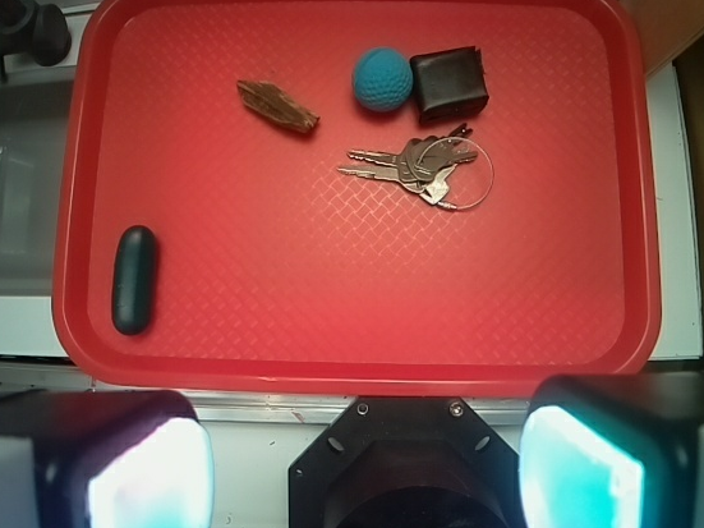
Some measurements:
Operator: Camera distance of the red tray at column 346, row 322?
A. 599 mm
B. 284 mm
Robot: B
Operator: How far into the scene is the surface at column 185, row 234, counting from the camera?
A. 155 mm
B. 44 mm
C. 291 mm
D. 83 mm
Robot: C
Operator: Can you tell how far the blue ball at column 383, row 82 is from the camera?
A. 146 mm
B. 495 mm
C. 910 mm
D. 269 mm
Robot: D
Operator: How much distance separates the camera from the surface at column 138, row 127?
A. 607 mm
B. 298 mm
Robot: B
Operator: Report the depth value at the surface at column 667, row 134.
A. 29 mm
B. 297 mm
C. 137 mm
D. 64 mm
Robot: B
